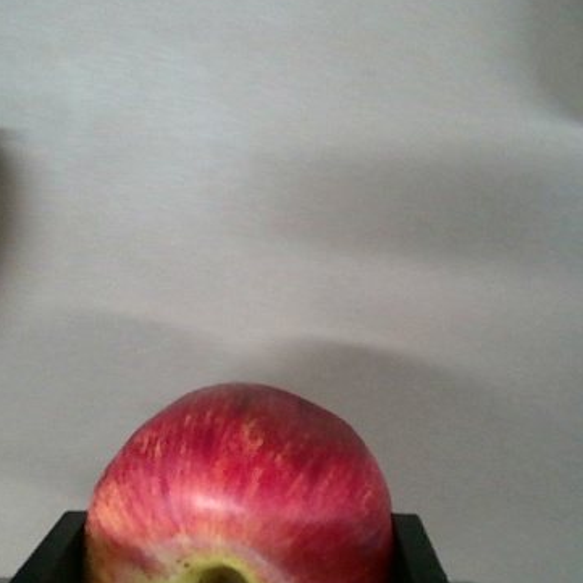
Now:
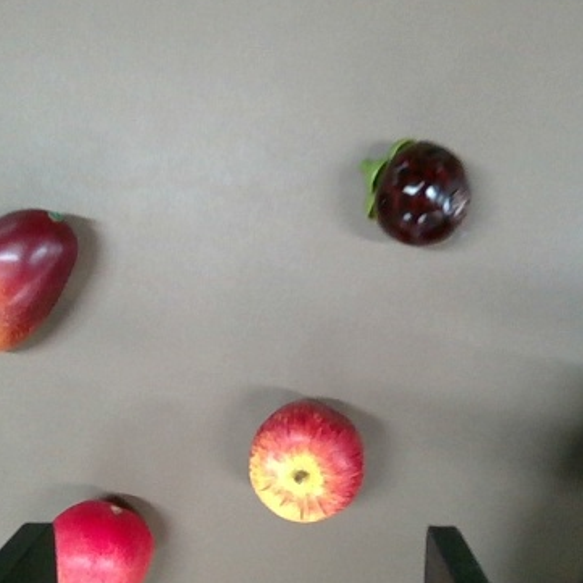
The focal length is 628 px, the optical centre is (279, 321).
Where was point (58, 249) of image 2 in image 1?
out of view
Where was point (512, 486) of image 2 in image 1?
out of view
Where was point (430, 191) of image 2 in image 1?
out of view
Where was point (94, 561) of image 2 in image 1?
out of view
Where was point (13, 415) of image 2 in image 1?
out of view
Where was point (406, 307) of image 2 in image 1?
out of view
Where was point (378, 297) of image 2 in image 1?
out of view
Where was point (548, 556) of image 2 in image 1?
out of view
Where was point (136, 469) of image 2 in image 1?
out of view
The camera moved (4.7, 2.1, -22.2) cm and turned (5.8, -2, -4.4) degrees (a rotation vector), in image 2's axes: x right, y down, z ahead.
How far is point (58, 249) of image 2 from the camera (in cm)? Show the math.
Same point in image 1: out of view, so can't triangulate
Depth ≈ 40.9 cm
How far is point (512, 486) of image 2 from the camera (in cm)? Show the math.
Same point in image 1: out of view, so can't triangulate
Depth ≈ 42.6 cm
